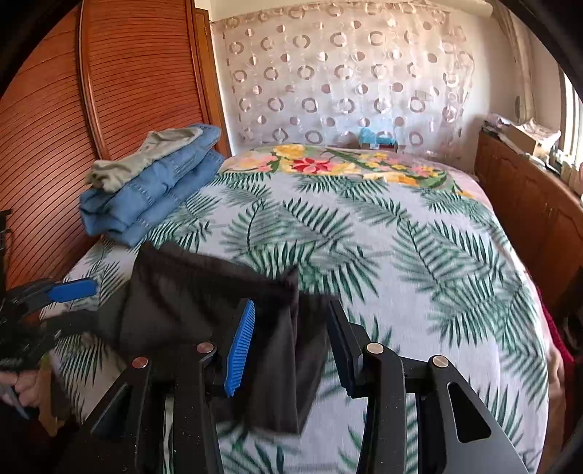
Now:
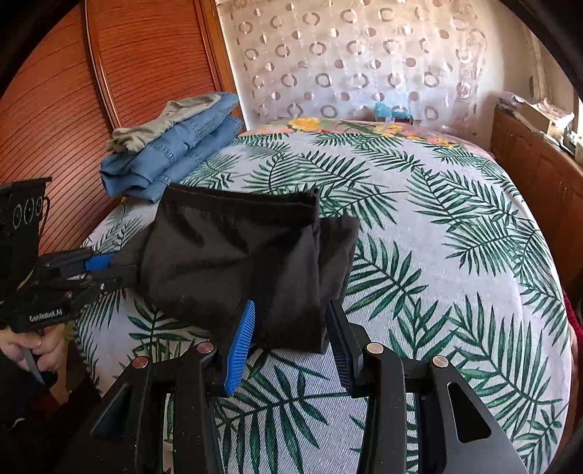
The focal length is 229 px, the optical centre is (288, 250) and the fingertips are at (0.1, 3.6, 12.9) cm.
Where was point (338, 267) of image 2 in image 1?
[316, 350]
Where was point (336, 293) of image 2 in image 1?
[313, 379]
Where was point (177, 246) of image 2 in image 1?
[153, 318]
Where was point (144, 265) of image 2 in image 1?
[121, 334]
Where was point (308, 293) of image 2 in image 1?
[286, 382]
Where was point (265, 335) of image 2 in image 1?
[245, 416]
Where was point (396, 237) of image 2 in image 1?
[377, 312]
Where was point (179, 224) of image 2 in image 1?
[155, 297]
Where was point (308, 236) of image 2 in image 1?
[285, 319]
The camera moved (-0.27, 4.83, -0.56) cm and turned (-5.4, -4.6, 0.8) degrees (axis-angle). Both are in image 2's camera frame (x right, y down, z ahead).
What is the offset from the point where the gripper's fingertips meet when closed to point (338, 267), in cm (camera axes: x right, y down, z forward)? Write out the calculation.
Match in image 1: (316, 350)
Lens distortion: too large to triangulate
Depth ≈ 16.5 cm
Right of the camera = (x - centre x) × depth / focal length = (338 - 288) × 16.5 / 229 = 3.6 cm
Down from the camera = (y - centre y) × depth / focal length = (267 - 250) × 16.5 / 229 = 1.2 cm
Offset = (right, down, depth) - fingertips = (3.6, 1.2, 16.5) - (0.1, 3.6, 12.9) = (3.5, -2.4, 3.6) cm
Between the fingers? no
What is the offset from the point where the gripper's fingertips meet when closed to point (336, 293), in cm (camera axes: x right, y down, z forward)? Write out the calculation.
Match in image 1: (313, 379)
Lens distortion: too large to triangulate
Depth ≈ 15.3 cm
Right of the camera = (x - centre x) × depth / focal length = (336 - 288) × 15.3 / 229 = 3.2 cm
Down from the camera = (y - centre y) × depth / focal length = (293 - 250) × 15.3 / 229 = 2.9 cm
Offset = (right, down, depth) - fingertips = (3.2, 2.9, 15.3) - (0.1, 3.6, 12.9) = (3.1, -0.7, 2.4) cm
Between the fingers? no
